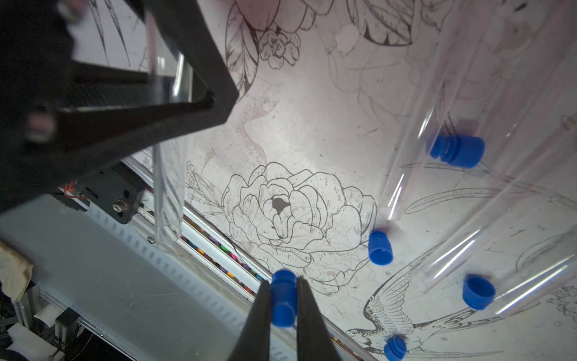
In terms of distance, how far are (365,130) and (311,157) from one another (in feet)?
0.12

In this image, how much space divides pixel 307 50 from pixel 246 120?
0.06 m

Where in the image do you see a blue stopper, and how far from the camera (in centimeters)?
(283, 307), 8.4 centimeters

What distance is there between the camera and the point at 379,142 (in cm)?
12.5

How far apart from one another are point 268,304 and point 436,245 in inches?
5.30

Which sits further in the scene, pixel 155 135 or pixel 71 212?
pixel 71 212

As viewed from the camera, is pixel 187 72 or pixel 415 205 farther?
pixel 415 205

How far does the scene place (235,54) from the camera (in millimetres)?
125

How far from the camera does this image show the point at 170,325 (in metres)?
0.34

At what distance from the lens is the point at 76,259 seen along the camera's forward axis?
0.33 meters

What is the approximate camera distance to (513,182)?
11.5 centimetres

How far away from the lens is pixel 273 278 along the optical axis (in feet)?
0.32

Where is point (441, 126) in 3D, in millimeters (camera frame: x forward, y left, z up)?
(112, -88, 26)

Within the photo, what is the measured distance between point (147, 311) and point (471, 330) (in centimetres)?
43.1

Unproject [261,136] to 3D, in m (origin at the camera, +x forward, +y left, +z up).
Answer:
(0.145, 0.016, 0.027)

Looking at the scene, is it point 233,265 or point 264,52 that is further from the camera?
point 233,265

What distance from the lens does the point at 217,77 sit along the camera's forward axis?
7.0cm

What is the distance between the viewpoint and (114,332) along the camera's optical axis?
447 millimetres
